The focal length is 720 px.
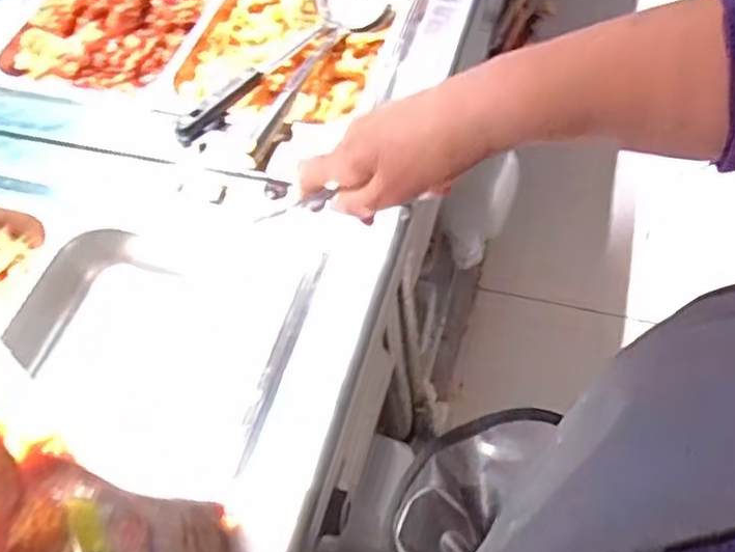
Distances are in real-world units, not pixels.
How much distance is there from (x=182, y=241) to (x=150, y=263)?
0.136 feet

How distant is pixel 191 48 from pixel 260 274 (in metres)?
0.394

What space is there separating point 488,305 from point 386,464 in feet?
2.013

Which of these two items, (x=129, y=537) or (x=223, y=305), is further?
(x=223, y=305)

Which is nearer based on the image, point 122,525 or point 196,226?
point 122,525

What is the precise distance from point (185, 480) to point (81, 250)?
0.849 ft

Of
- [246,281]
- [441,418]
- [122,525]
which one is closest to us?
[122,525]

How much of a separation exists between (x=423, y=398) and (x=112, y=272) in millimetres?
619

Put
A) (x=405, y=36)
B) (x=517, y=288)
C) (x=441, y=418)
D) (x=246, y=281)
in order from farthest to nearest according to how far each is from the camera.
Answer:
1. (x=517, y=288)
2. (x=441, y=418)
3. (x=405, y=36)
4. (x=246, y=281)

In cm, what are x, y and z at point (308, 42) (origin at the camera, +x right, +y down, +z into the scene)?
(-7.4, -29.5, 89.6)

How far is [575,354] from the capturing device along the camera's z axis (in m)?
1.571

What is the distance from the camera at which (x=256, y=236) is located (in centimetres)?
75.7

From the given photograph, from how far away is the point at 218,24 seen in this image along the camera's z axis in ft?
3.138

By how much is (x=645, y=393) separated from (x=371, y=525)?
80.9 cm

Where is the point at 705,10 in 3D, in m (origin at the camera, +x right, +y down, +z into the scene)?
(0.192, -0.150, 0.394)

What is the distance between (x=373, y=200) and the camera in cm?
44.7

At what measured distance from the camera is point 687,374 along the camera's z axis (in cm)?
22.3

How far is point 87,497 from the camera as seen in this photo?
1.305ft

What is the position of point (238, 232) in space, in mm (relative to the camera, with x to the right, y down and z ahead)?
(-134, -46, 760)

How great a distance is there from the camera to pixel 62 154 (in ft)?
2.662

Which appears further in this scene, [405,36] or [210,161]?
[405,36]

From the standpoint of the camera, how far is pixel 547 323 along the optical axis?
1580mm

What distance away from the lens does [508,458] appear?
0.459 meters
